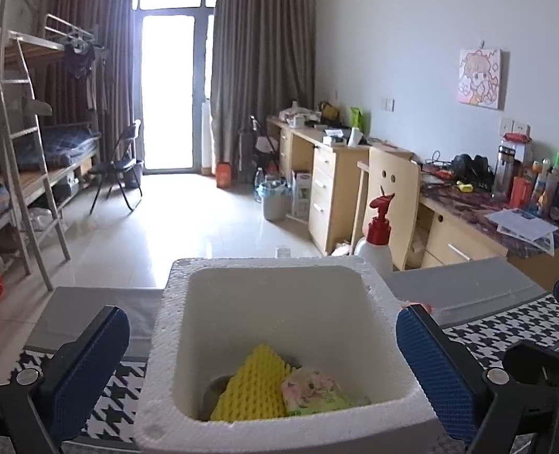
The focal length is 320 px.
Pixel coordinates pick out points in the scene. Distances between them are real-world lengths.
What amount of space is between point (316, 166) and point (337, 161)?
0.993ft

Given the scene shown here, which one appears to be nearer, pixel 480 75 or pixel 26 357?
pixel 26 357

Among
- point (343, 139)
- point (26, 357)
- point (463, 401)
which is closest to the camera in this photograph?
point (463, 401)

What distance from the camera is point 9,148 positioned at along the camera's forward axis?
1138 mm

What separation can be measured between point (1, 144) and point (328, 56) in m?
3.023

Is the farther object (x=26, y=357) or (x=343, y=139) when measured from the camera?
(x=343, y=139)

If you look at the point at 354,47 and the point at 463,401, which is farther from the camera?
the point at 354,47

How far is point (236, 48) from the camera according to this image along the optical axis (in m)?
3.166

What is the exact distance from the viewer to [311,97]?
355.1 cm

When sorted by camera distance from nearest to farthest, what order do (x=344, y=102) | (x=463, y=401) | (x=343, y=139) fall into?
(x=463, y=401)
(x=343, y=139)
(x=344, y=102)

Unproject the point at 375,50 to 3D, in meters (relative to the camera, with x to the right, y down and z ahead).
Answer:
(0.764, -1.353, 2.158)

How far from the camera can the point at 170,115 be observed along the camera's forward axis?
11.301 feet

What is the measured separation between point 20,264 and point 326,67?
3306 millimetres

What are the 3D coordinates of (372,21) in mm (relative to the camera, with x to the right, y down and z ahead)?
(764, -1614, 2114)

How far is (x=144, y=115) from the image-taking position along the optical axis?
131.96 inches

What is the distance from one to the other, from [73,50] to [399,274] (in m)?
2.821

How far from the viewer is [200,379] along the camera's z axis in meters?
0.244

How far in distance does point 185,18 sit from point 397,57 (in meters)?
2.507

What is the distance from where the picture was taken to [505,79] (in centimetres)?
110.4

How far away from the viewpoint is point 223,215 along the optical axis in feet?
8.857

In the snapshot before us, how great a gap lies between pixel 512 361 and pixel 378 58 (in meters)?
2.536

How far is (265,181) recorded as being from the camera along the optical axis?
8.803ft

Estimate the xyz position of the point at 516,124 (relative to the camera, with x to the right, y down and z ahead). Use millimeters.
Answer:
(1065, -438, 1102)
